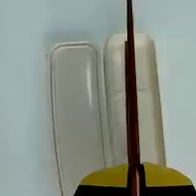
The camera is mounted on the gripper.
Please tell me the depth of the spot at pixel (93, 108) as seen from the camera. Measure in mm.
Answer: The depth is 225 mm.
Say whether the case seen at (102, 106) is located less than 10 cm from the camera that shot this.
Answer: no
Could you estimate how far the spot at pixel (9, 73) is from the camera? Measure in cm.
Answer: 23.0 cm, roughly.
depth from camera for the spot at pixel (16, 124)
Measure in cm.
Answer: The camera is 22.4 cm from the spot at pixel (16, 124).
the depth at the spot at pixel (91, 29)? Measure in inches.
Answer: Estimated at 9.3 in.
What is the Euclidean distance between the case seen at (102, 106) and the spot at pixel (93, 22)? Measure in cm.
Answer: The distance is about 9.9 cm.
